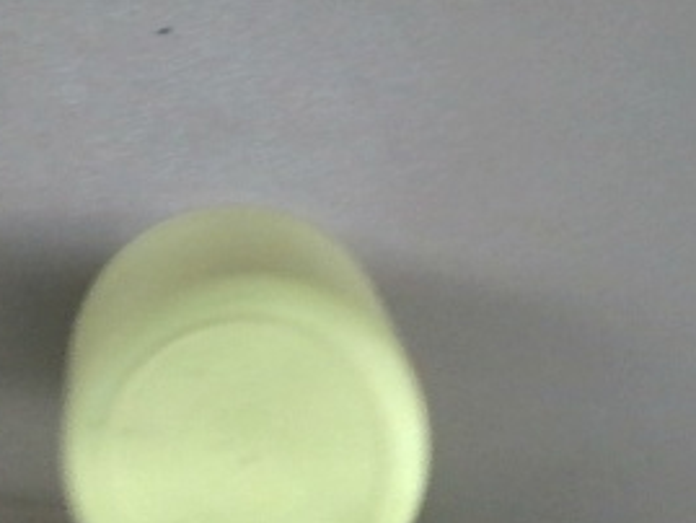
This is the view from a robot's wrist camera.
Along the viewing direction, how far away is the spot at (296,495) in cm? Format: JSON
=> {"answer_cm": 15.5}
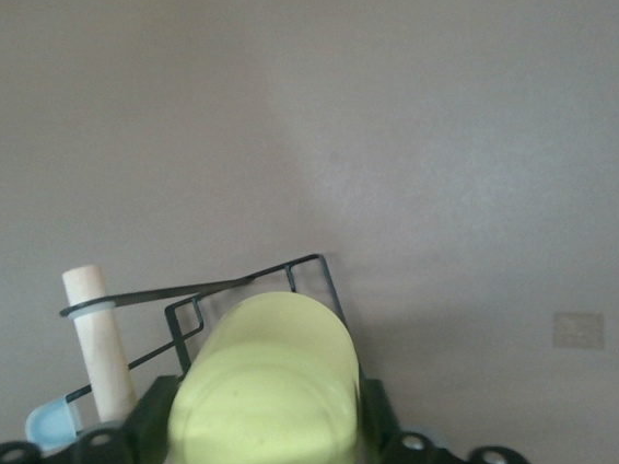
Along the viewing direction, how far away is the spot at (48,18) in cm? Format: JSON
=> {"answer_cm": 37.9}
